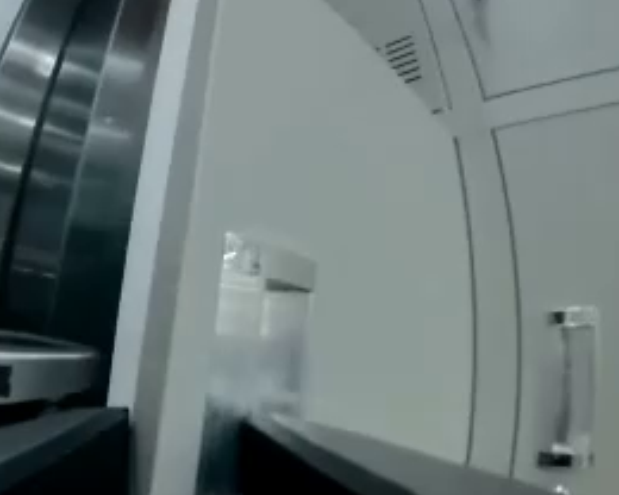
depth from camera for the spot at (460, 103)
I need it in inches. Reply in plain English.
The spot at (460, 103) appears at a camera distance of 12.4 in.
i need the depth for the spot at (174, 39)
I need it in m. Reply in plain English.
From where the picture was taken, the spot at (174, 39) is about 0.443 m away.
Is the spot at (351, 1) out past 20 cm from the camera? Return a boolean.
True
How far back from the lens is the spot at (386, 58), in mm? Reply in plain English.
The range from the camera to the spot at (386, 58) is 363 mm.
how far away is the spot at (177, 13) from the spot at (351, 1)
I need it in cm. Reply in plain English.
Taking depth into account, the spot at (351, 1) and the spot at (177, 13) are 25.5 cm apart.
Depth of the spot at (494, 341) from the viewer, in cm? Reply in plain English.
The z-distance from the camera to the spot at (494, 341) is 26.1 cm.
